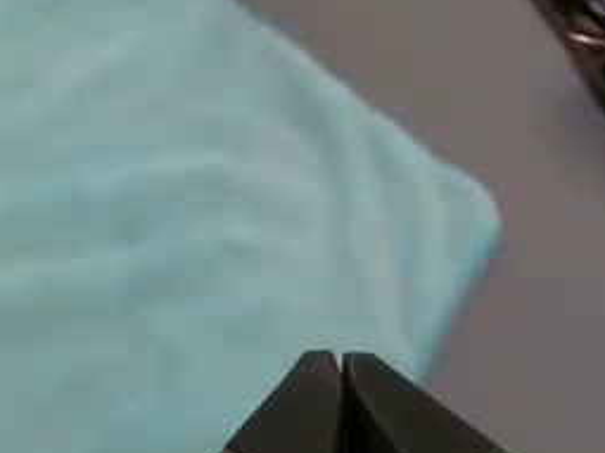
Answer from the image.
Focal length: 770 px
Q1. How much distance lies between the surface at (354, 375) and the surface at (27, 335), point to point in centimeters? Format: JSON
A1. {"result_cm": 17.2}

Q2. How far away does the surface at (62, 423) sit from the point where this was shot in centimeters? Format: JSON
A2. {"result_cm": 22.9}

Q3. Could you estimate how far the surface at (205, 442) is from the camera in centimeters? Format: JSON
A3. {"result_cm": 24.2}

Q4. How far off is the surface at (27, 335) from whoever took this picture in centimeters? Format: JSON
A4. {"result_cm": 23.9}

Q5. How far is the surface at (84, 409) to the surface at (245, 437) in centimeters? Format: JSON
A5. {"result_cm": 17.3}

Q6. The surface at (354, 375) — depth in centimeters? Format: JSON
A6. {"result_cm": 9.6}

